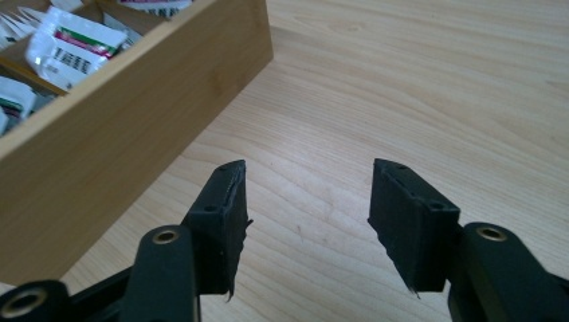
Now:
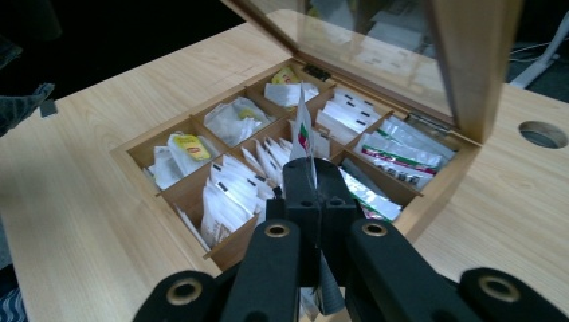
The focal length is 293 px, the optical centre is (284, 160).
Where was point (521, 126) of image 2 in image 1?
out of view
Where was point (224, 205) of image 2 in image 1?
out of view
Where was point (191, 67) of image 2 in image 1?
out of view
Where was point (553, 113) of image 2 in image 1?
out of view
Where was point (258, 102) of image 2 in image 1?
out of view
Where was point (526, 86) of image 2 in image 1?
out of view
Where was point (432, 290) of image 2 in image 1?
on the gripper
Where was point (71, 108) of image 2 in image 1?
out of view
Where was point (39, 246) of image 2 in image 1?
out of view
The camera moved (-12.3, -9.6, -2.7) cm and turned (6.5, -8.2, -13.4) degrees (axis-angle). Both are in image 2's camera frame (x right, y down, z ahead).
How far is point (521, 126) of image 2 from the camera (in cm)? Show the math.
In image 1: out of view, so can't triangulate
Depth ≈ 36.6 cm
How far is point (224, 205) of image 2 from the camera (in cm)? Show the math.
In image 1: out of view, so can't triangulate
Depth ≈ 21.8 cm
